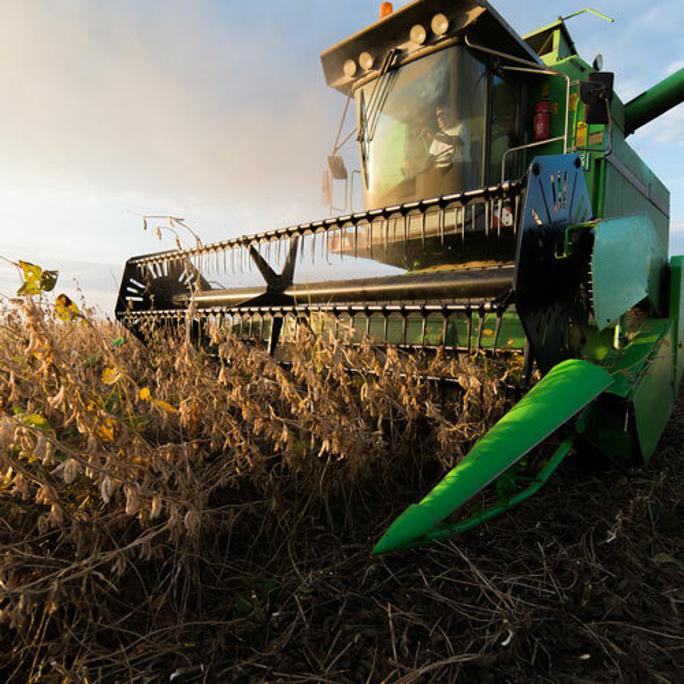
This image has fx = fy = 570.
how far away is the side panel at column 655, row 394 from the camera in this shot
Reply in plain English. Answer: Seen from the camera, the side panel at column 655, row 394 lies at a depth of 3.95 m.
The side panel at column 655, row 394 — real length? Reply in plain English. Answer: At full length, the side panel at column 655, row 394 measures close to 0.98 m.
